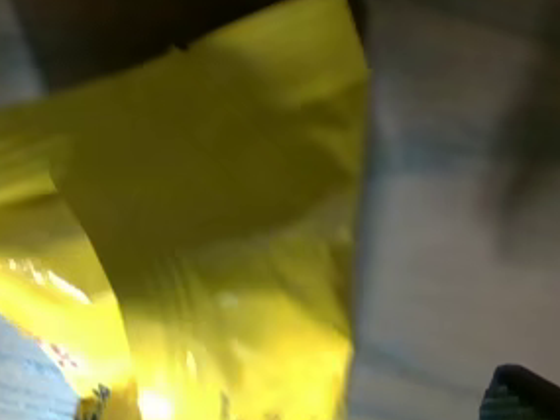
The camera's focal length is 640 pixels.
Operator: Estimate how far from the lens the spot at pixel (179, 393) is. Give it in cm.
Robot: 8.4cm, roughly.
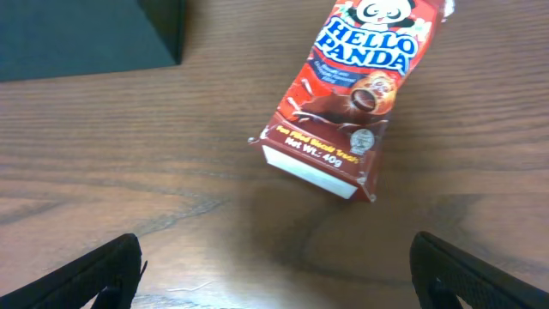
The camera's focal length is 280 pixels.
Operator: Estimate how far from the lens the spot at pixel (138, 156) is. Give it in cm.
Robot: 19.6cm, roughly.
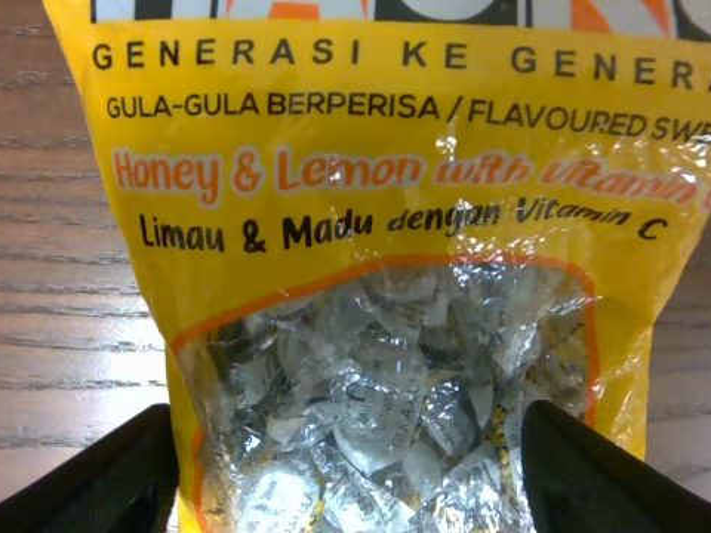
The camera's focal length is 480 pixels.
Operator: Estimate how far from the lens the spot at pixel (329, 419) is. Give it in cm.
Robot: 8.2cm, roughly.
